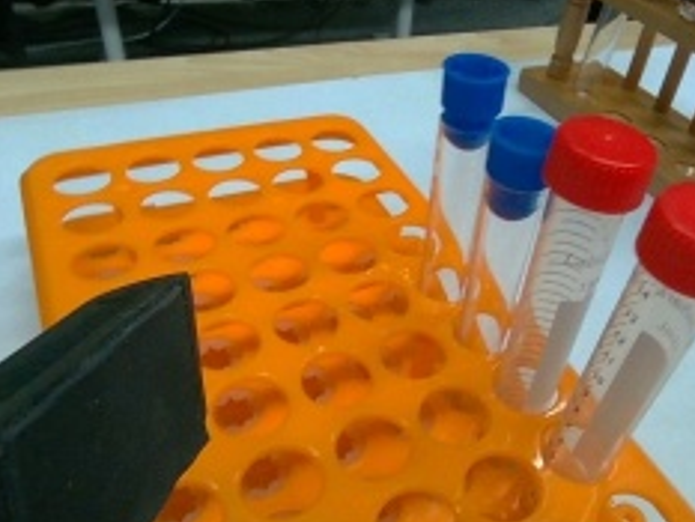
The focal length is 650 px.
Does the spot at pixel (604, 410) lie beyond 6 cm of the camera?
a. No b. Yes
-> b.
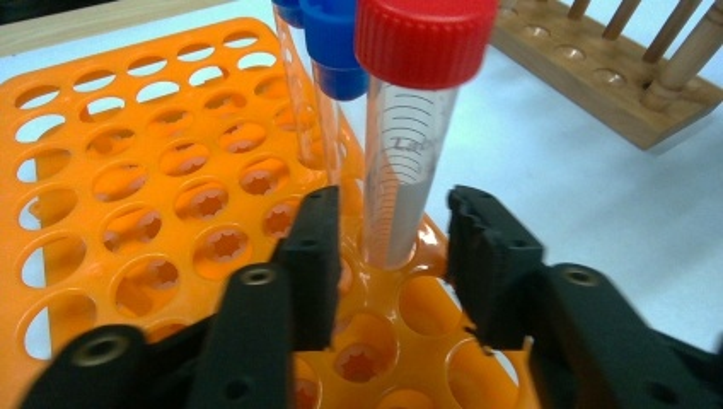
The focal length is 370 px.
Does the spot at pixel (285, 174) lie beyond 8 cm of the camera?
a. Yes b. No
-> a.
